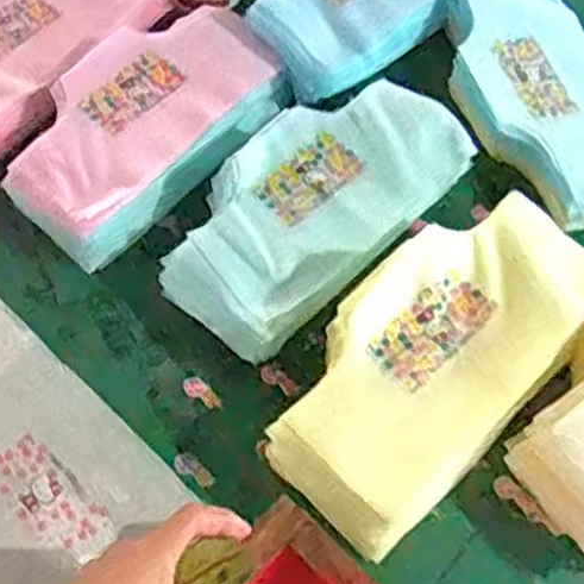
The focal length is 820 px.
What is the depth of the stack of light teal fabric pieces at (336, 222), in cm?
72.8
